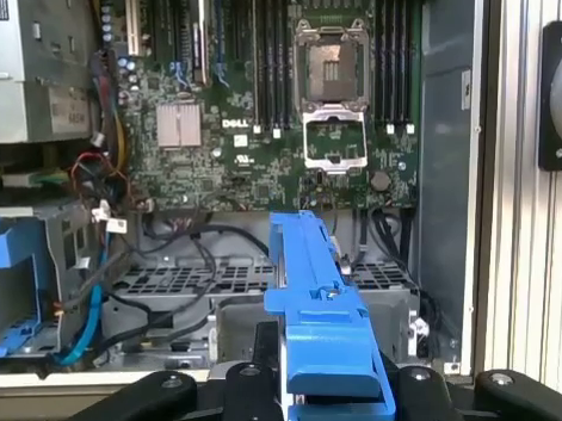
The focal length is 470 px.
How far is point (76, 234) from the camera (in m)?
0.425
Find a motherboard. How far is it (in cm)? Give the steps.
Position in the image: (261, 36)
Opposite edges: (113, 62), (419, 56)
Size in the image = √((419 - 113)² + (62 - 56)²) = 306 px
Physical size ≈ 31.3 cm
Distance = focal length · physical size / size in the image = 470 · 31.3 / 306 = 48.1 cm
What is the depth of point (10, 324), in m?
0.422
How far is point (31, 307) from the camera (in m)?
0.456
